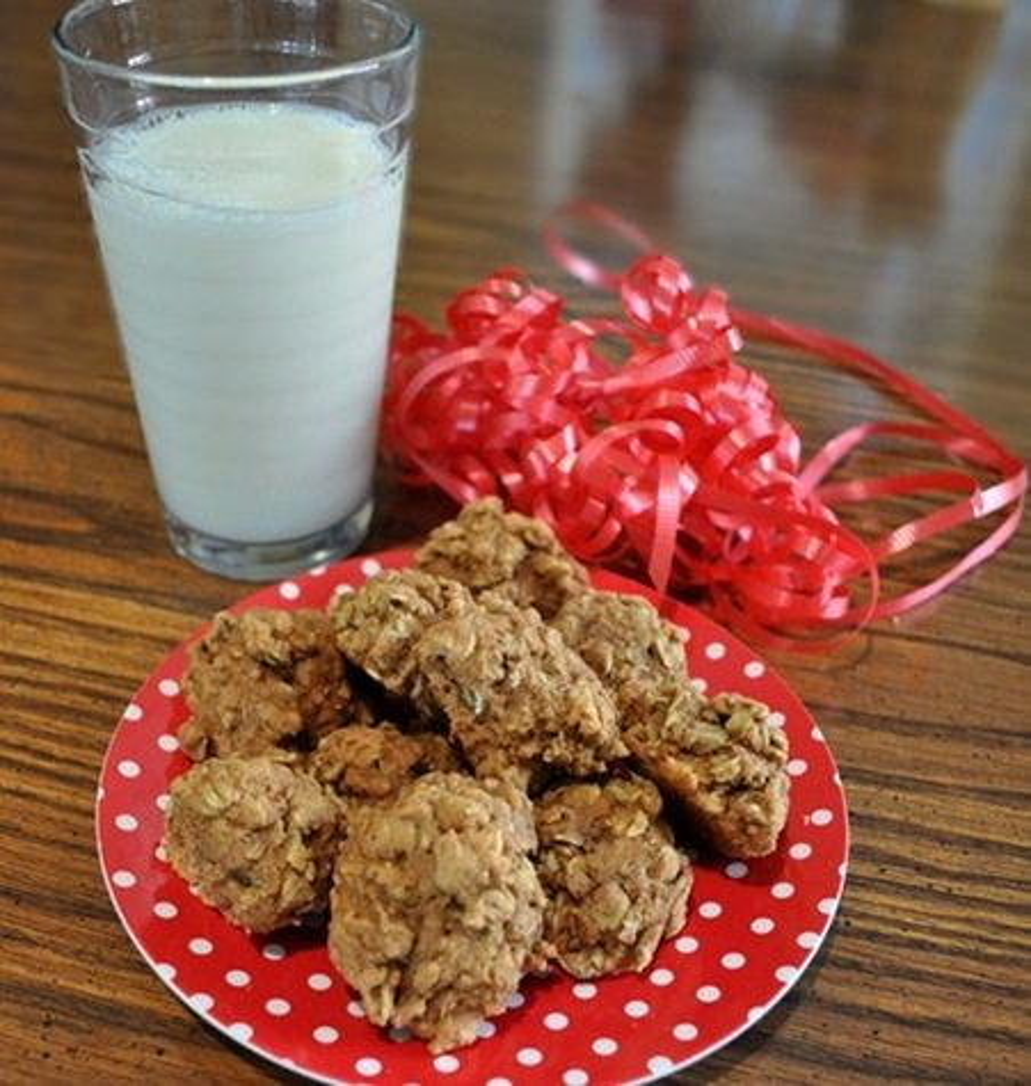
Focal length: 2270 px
Work out how far the glass base is from the camera's viewpoint. [cm] Roughly is fine. Spell it out. sixty-four centimetres
What is the Euclidean distance between the white milk at x=254, y=305 and the glass base at x=268, y=552? [cm] Roughly is fine. Spell it out. eight centimetres
Report the depth value at the white milk. [cm] Roughly is fine. Spell it out. fifty-nine centimetres
need distance the spot at x=593, y=757 to the spot at x=446, y=657
[cm] Roughly is fine. Spell it out. four centimetres
Find the distance between the spot at x=593, y=757 and the camera. [cm] Roughly is fine. Spell it out. fifty-three centimetres
i need the depth for the spot at x=369, y=789
[cm] Roughly is fine. Spell it out. fifty-three centimetres
How far into the scene is the spot at x=181, y=831, counting from the camera? [cm] Roughly is fine. Spell it out. fifty-two centimetres
Checking: how far is the spot at x=181, y=831 from the spot at x=369, y=789? [cm] Roughly is fine. Spell it out. four centimetres
